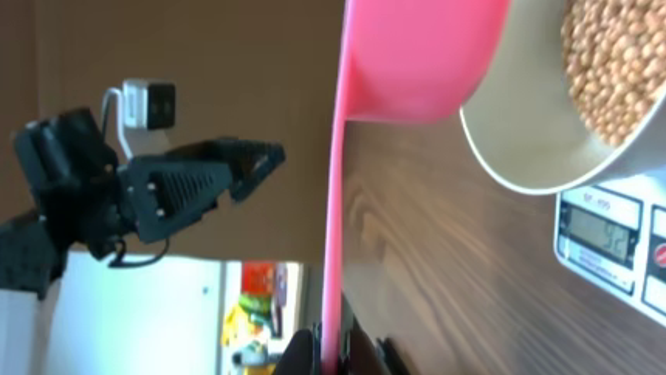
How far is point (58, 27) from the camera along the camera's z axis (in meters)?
0.907

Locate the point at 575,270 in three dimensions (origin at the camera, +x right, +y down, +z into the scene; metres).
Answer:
(0.157, 0.053, 0.326)

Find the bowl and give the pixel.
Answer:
(535,101)

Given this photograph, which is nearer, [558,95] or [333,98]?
[558,95]

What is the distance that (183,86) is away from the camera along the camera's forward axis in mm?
956

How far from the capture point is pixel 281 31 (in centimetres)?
96.5

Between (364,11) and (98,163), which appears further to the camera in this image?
(98,163)

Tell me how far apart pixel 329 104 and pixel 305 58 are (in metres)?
0.105

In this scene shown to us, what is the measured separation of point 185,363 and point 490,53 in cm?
336.7

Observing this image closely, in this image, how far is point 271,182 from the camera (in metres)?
1.037

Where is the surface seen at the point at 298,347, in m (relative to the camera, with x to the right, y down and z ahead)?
(-0.006, 0.026, 0.083)

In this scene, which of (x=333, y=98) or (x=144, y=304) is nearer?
(x=333, y=98)

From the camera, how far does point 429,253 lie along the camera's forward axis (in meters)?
0.587

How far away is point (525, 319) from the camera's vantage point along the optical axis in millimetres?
398

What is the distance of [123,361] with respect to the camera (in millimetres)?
3068

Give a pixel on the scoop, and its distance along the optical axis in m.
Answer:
(423, 2), 0.098 m

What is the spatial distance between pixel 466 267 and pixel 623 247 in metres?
0.225

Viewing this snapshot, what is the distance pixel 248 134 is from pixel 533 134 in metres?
0.780

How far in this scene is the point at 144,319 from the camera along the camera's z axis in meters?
3.035
